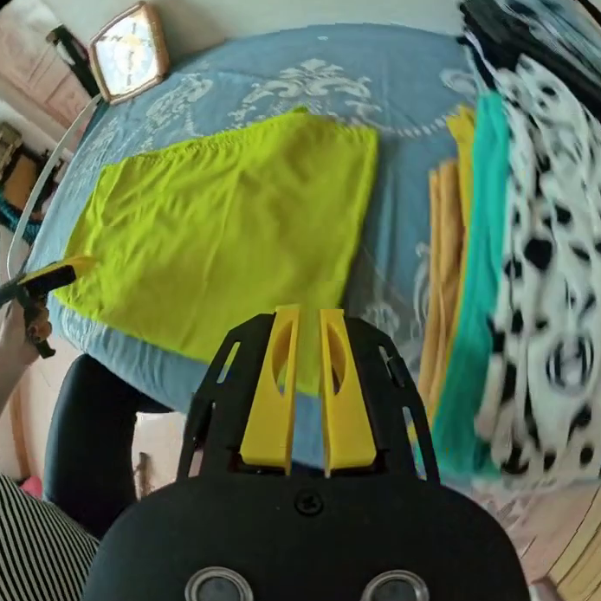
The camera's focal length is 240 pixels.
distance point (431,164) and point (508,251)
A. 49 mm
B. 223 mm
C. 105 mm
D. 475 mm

B

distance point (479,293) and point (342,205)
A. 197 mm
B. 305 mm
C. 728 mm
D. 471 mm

A

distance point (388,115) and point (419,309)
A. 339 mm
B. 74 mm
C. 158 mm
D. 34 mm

A

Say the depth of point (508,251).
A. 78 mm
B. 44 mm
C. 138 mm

C

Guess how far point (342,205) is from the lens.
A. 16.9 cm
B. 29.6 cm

B

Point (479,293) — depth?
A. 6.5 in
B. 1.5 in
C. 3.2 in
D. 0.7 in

A

